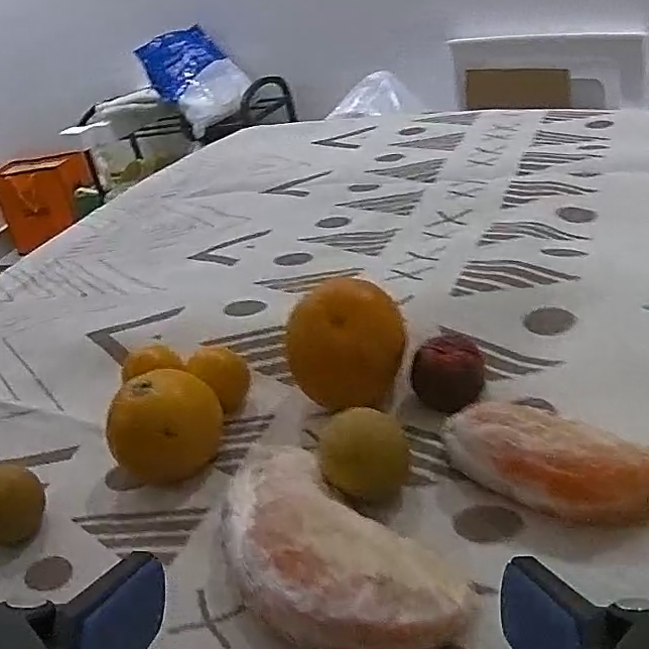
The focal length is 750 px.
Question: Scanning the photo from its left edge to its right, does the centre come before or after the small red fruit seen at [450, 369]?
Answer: before

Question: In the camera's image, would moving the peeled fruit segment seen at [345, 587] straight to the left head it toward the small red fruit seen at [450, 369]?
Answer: no

